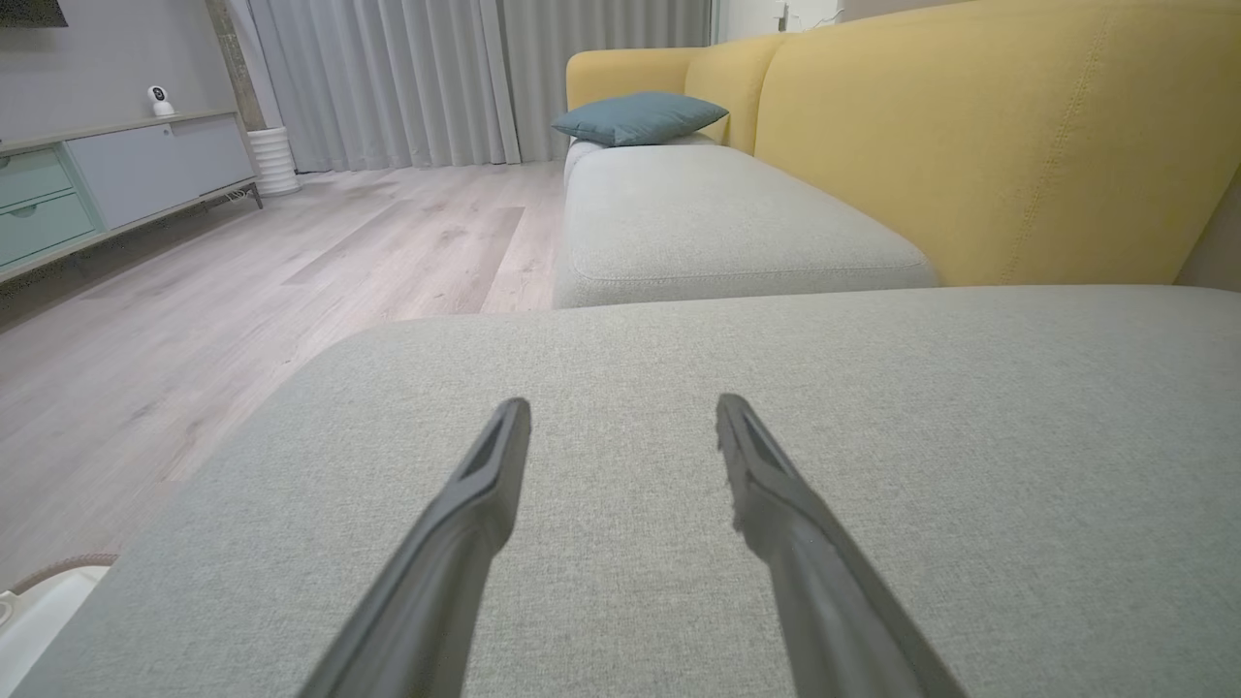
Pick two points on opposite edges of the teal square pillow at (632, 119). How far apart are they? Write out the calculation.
Actual size ≈ 65.7 cm
Endpoints: (553, 126), (727, 111)
Size in pixels = sqrt((727 - 553)^2 + (126 - 111)^2) = 175 px
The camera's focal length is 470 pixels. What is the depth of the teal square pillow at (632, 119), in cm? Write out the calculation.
Depth = focal length * actual size / size in pixels = 470 * 65.7 / 175 = 176.5 cm
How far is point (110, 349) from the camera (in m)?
1.22
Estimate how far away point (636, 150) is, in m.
1.41
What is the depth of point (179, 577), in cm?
23.5
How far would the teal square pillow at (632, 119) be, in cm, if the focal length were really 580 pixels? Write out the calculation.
Depth = focal length * actual size / size in pixels = 580 * 65.7 / 175 = 217.7 cm
